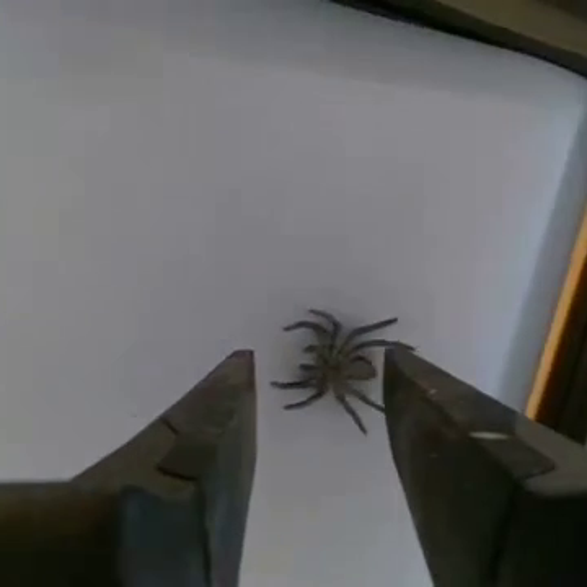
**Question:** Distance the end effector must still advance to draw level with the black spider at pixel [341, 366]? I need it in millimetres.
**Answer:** 31 millimetres

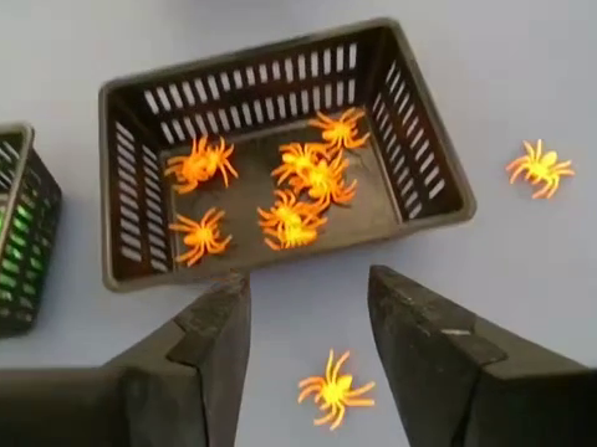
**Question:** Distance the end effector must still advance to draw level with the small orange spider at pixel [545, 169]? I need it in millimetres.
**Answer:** 118 millimetres

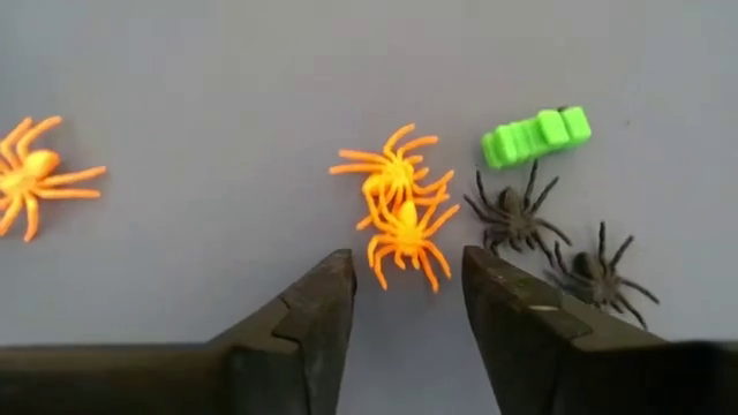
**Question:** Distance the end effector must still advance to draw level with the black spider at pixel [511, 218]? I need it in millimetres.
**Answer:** 7 millimetres

